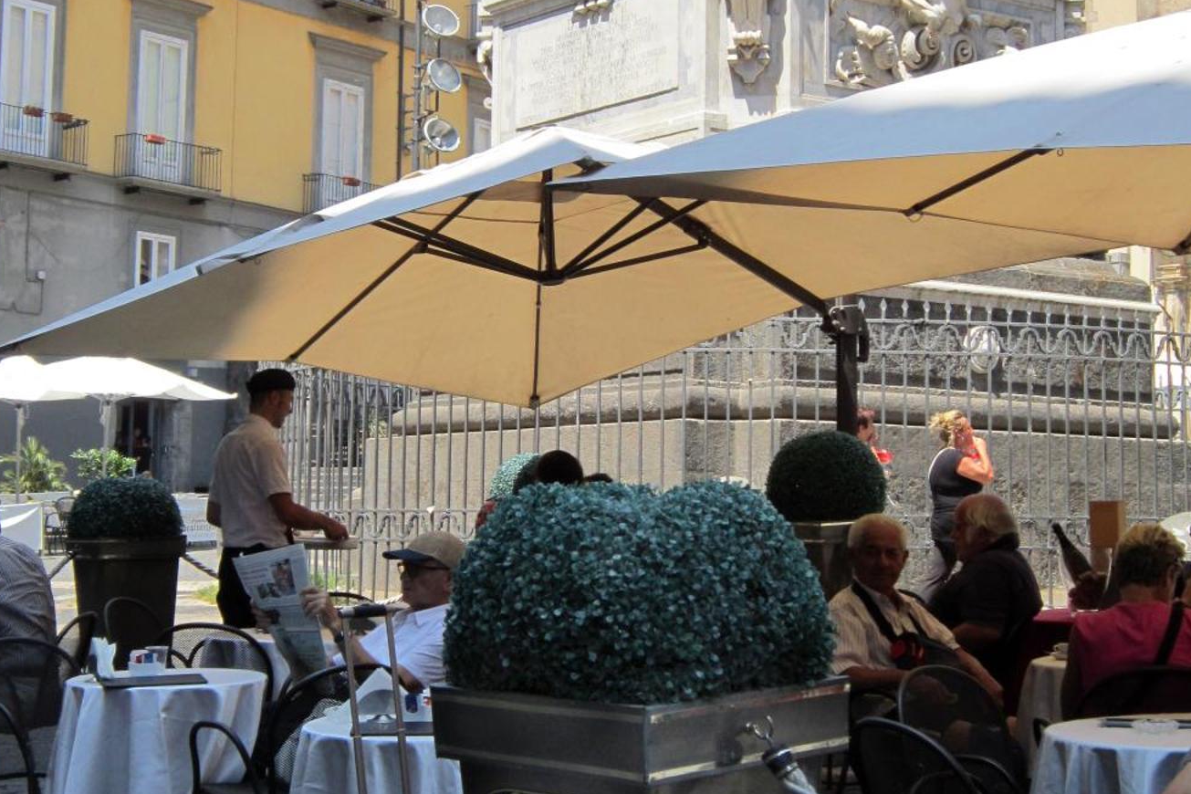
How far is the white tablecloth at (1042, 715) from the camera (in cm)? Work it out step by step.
Edge pixels: (1047, 655), (1029, 773)
Real span ~ 39.2 cm
Apparent span = sqrt((1047 - 1029)**2 + (773 - 655)**2) = 119 px
Focal length ~ 1960 px
Depth = focal length * real span / apparent span = 1960 * 39.2 / 119 = 645.6 cm
